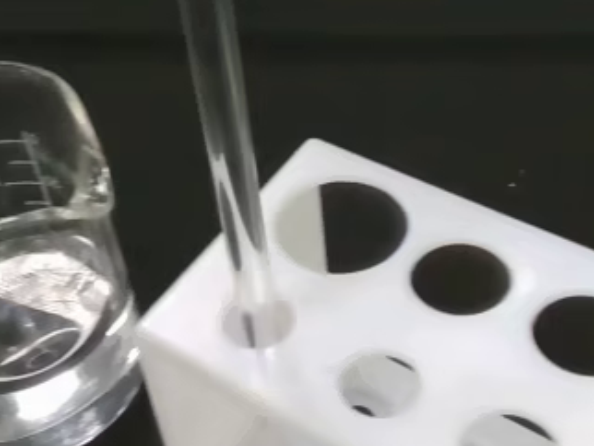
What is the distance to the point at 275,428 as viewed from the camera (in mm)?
238

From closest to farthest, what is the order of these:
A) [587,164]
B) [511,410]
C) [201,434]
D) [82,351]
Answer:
[511,410] < [201,434] < [82,351] < [587,164]

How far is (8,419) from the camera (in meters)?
0.312

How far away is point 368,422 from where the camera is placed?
0.740ft

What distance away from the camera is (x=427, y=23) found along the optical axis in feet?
1.473

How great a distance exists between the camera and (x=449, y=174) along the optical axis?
15.45 inches

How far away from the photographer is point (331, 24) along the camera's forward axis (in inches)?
17.90

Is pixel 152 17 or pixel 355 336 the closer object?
pixel 355 336

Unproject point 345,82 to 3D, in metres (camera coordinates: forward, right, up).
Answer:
(0.430, 0.019, 0.054)

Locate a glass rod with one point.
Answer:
(213,91)

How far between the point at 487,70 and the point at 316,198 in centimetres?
17.5

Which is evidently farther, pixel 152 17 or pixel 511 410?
pixel 152 17

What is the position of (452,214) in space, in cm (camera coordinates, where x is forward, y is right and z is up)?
(26.2, 3.6, 0.2)

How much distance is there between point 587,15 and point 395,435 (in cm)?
26.9

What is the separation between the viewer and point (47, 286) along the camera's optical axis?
11.39 inches

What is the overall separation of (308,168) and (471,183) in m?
0.127

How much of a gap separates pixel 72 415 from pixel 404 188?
12.1 centimetres

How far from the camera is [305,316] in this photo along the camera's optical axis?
24.4cm
